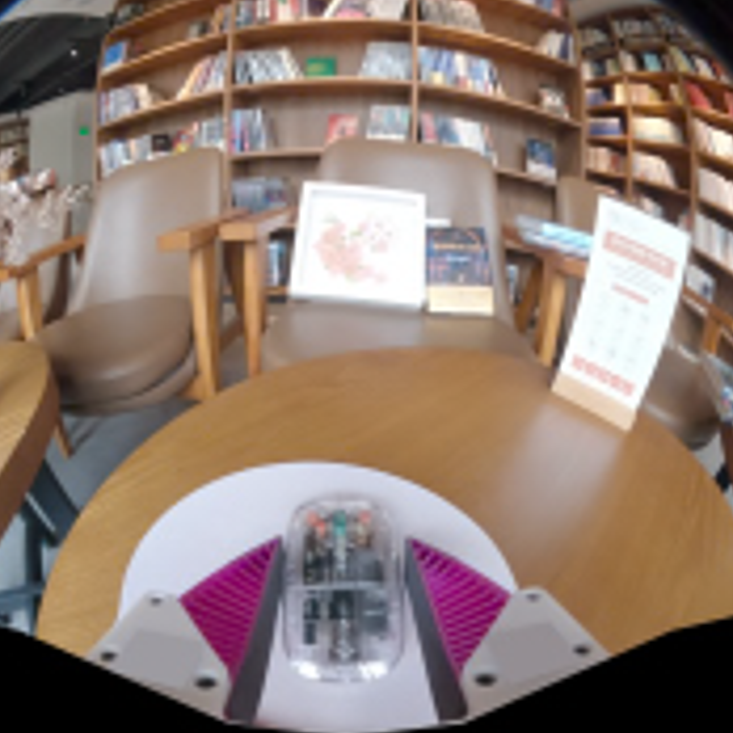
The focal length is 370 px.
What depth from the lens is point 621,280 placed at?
29.4cm

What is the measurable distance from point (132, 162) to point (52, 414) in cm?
194.7

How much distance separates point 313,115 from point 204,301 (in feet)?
5.228

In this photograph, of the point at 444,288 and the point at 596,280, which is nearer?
the point at 596,280

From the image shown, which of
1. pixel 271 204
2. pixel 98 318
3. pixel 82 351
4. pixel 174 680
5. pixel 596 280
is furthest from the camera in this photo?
pixel 271 204

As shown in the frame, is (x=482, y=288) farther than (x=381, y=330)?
Yes

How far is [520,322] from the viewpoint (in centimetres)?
109.7

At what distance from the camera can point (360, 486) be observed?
0.247m

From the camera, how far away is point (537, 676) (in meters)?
0.054

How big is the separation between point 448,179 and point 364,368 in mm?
714

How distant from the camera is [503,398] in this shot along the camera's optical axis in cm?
35.8

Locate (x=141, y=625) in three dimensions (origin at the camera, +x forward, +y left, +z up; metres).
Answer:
(0.068, 0.063, -0.071)

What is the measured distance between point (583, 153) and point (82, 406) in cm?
224.9

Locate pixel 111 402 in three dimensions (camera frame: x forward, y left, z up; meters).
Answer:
(0.567, 0.474, -0.056)

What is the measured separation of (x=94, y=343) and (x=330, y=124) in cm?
166.3

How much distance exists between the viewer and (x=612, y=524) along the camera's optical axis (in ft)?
0.719

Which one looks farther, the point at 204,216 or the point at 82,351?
the point at 204,216

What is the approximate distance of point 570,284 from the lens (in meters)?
0.907

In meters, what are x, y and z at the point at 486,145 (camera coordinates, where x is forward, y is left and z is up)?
(1.484, -0.592, 1.089)

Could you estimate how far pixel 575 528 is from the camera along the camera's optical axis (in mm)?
218

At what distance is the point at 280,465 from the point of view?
10.14 inches

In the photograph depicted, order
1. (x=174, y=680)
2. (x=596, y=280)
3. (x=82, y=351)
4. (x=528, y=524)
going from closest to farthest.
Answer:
(x=174, y=680) < (x=528, y=524) < (x=596, y=280) < (x=82, y=351)

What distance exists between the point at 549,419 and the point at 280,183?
1.720 m
